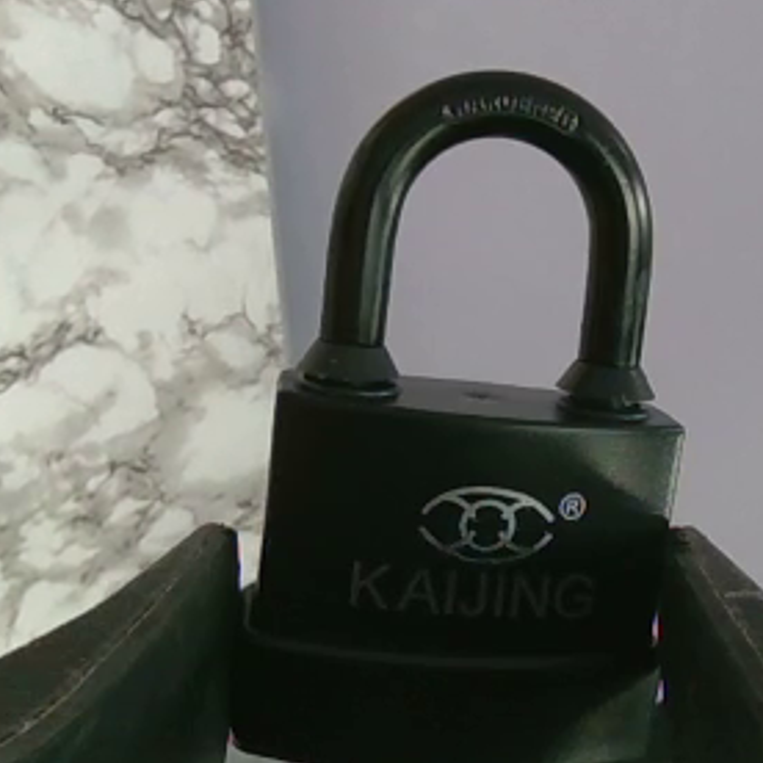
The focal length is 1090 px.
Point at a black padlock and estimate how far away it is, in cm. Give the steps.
Position in the image: (451, 612)
Opposite edges: (277, 405), (679, 445)
Span in pixels = sqrt((679 - 277)^2 + (445 - 405)^2) = 404 px
Actual span ≈ 5.0 cm
Distance = focal length * actual span / span in pixels = 1090 * 5.0 / 404 = 13.5 cm
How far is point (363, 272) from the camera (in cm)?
13.3
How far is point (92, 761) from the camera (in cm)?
8.8
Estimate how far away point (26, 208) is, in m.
0.47
